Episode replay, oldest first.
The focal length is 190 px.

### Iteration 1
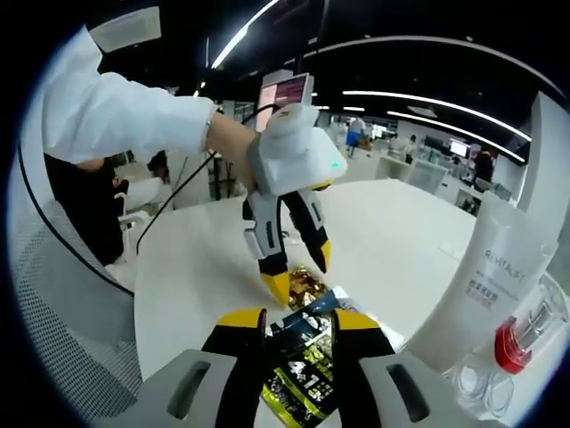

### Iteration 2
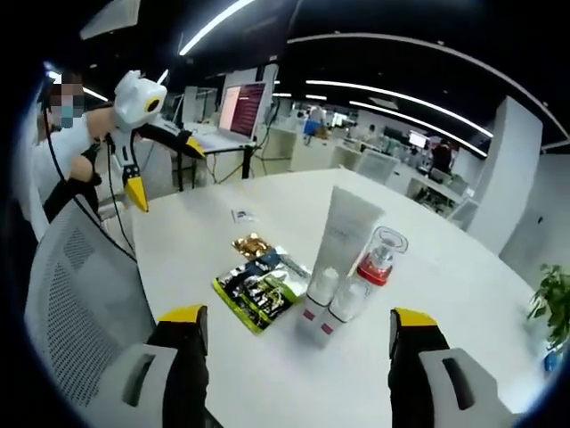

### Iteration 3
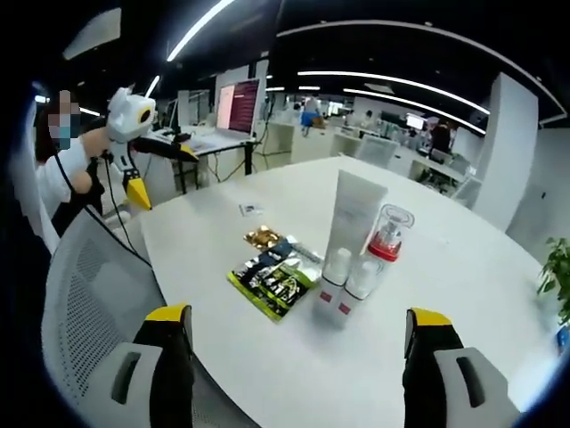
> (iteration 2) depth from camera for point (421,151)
372.6 cm
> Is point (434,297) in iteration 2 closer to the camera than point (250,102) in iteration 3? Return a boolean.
true
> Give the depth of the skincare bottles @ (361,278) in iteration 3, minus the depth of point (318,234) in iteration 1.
-5.7 cm
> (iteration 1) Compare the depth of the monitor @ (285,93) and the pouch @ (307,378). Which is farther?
the monitor
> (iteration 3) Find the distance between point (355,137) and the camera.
238.8 cm
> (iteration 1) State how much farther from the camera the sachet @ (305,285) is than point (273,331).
6.9 cm
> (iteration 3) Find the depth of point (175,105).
99.9 cm
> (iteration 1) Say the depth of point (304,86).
46.1 cm
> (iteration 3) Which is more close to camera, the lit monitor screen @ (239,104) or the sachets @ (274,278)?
the sachets
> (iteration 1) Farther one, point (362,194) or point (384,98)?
point (384,98)
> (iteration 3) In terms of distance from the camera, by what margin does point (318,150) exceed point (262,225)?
225.4 cm
